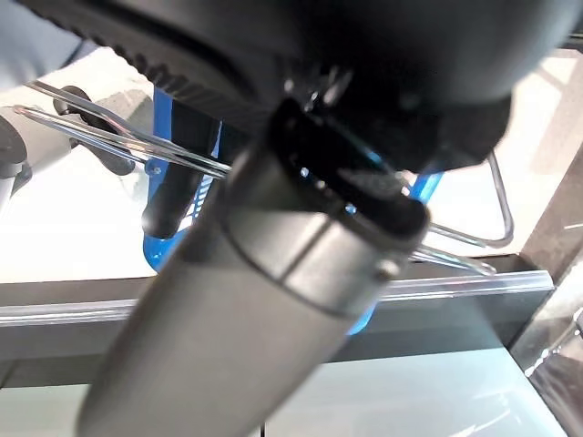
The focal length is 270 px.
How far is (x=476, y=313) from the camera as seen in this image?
2.466ft

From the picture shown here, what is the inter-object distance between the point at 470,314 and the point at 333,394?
0.445 m

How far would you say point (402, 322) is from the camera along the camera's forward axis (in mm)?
751

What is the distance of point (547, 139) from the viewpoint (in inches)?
23.98

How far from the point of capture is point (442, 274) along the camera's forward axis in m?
0.767

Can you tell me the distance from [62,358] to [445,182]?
1085mm

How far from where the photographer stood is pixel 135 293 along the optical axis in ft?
2.399

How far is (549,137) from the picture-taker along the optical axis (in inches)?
23.88

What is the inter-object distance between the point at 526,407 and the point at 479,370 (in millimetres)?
139

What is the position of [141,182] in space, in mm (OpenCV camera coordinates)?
(-322, -107, 585)

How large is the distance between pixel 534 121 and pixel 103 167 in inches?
35.79

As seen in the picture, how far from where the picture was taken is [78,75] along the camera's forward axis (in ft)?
1.549

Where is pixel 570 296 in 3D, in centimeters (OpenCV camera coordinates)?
(74.3, 16.9, 72.5)

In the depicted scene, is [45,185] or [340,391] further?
[340,391]

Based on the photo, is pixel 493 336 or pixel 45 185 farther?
pixel 493 336

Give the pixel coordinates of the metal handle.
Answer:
[86,135]

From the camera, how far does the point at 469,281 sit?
2.421 feet

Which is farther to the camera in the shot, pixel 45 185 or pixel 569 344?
pixel 569 344
